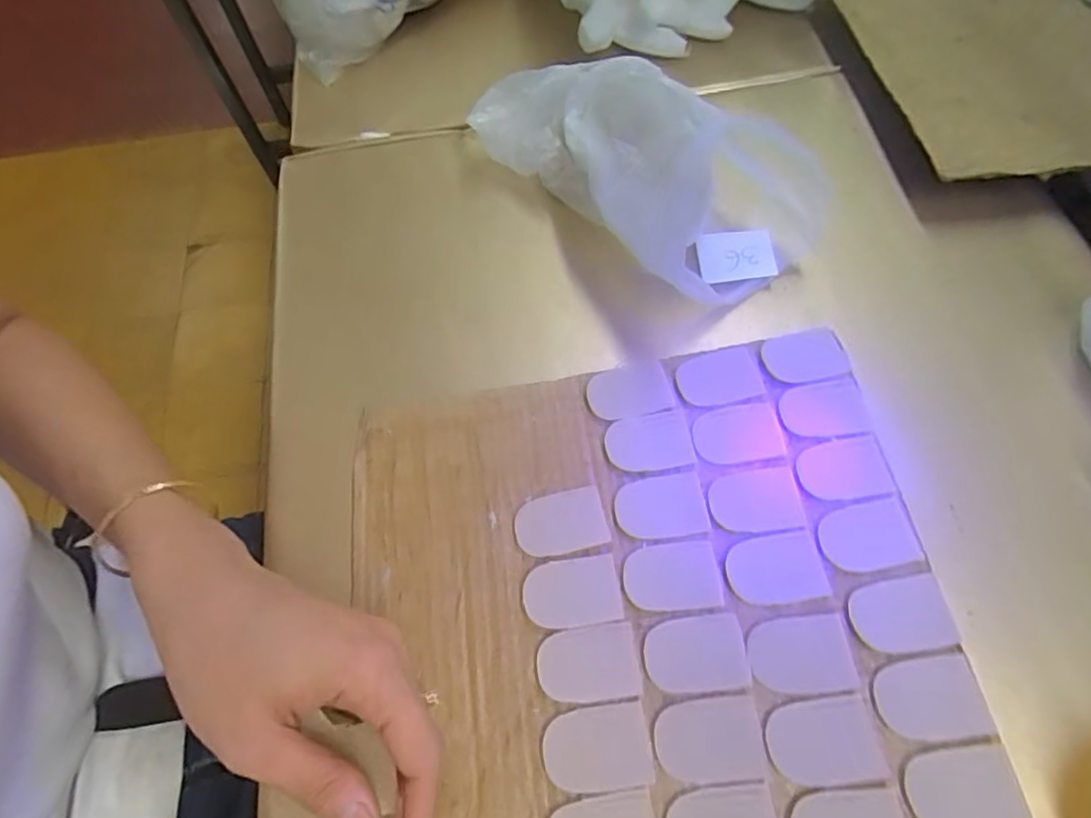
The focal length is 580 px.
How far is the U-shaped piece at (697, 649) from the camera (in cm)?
27.4
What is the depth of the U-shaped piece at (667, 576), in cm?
29.1
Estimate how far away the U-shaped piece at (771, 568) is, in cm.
28.8
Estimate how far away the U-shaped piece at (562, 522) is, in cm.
30.5
